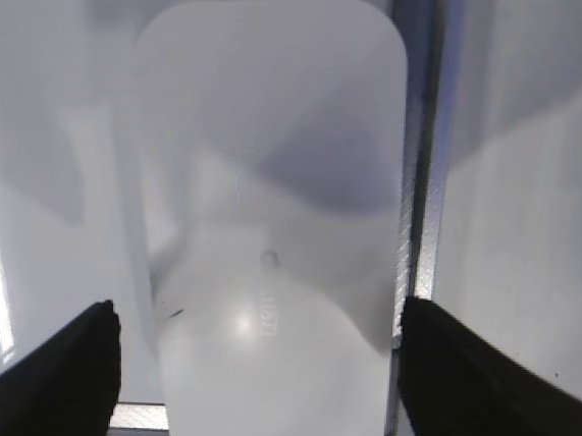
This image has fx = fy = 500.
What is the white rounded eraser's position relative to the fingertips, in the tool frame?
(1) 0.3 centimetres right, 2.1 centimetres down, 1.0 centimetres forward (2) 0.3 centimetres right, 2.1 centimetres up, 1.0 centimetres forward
(2) 0.3 centimetres right, 2.1 centimetres up, 1.0 centimetres forward
